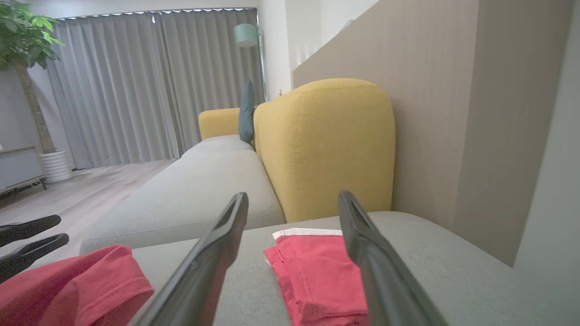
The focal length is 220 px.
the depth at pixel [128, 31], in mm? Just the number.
2974
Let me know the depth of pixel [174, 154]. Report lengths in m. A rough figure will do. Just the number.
3.49
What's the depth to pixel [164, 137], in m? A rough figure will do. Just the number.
3.42
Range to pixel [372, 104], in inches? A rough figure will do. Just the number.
22
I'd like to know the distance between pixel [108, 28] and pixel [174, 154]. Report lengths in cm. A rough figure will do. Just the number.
189
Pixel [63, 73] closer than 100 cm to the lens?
No
